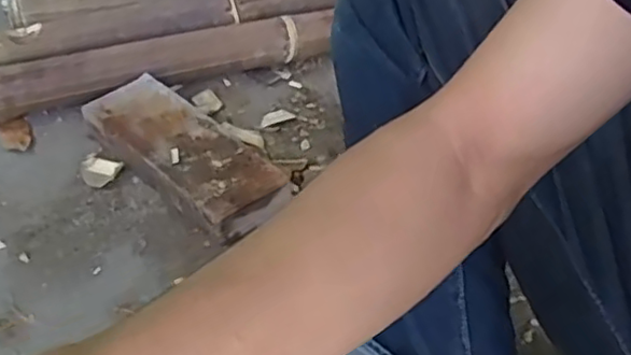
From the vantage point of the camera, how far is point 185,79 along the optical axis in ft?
3.516

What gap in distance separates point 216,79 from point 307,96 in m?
0.151

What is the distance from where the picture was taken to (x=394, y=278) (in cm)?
32.3

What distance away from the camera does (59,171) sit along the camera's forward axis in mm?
939

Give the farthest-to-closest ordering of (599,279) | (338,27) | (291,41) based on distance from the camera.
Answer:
(291,41) → (338,27) → (599,279)

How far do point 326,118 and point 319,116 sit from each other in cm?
1.3

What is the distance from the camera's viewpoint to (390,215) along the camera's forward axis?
324 mm

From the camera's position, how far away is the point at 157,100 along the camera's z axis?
970 millimetres

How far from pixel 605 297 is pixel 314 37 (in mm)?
760

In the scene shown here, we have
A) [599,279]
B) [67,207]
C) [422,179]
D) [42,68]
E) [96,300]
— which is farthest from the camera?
[42,68]

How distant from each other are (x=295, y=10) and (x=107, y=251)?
554mm

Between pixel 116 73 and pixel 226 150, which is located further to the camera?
pixel 116 73

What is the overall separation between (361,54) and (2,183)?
617mm

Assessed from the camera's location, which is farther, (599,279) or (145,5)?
(145,5)

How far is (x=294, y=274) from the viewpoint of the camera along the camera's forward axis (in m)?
0.280

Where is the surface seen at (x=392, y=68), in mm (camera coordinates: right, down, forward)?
(58, -82, 503)

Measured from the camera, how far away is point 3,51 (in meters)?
1.017

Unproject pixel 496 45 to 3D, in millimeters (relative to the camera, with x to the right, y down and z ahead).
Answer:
(95, -69, 349)

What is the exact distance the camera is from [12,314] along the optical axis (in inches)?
29.39

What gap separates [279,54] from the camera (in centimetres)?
110.3

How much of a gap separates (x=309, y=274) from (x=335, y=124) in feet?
2.587

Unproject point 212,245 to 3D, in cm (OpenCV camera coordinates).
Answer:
(-13.1, 8.7, 84.7)

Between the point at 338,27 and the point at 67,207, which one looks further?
the point at 67,207
